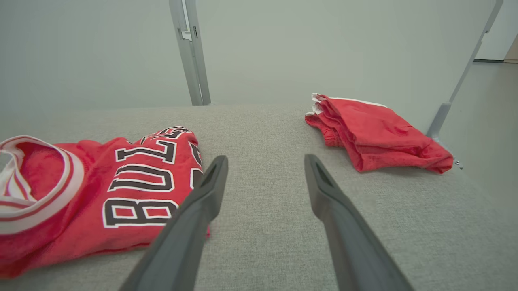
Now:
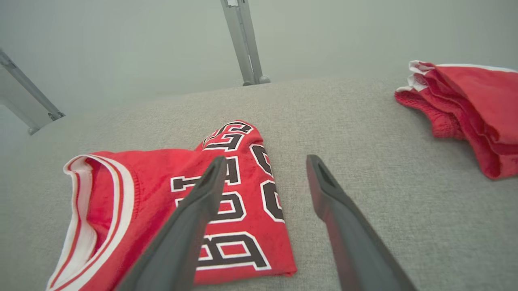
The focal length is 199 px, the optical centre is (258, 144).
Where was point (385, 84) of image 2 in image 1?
[301, 112]
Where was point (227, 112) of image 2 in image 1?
[169, 124]
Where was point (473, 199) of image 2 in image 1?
[346, 184]
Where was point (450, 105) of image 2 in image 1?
[335, 123]
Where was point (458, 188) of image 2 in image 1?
[337, 177]
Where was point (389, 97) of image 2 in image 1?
[302, 120]
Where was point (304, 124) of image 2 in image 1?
[234, 134]
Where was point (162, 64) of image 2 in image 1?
[110, 81]
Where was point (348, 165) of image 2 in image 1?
[263, 162]
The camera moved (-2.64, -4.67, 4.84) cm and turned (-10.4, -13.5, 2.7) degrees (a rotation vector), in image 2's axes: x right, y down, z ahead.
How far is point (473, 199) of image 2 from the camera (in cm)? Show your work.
Match in image 1: (346, 184)
Lens distortion: too large to triangulate
Estimated depth ≈ 16.3 cm
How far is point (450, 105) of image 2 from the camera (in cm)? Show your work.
Match in image 1: (335, 123)
Lens distortion: too large to triangulate
Estimated depth ≈ 19.9 cm
